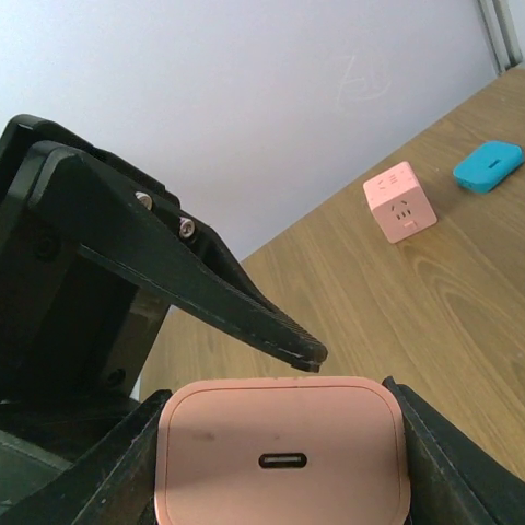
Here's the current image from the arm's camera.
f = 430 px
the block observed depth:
480 millimeters.
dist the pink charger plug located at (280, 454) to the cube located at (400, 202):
433 millimeters.
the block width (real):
71 millimeters.
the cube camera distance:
472 millimeters.
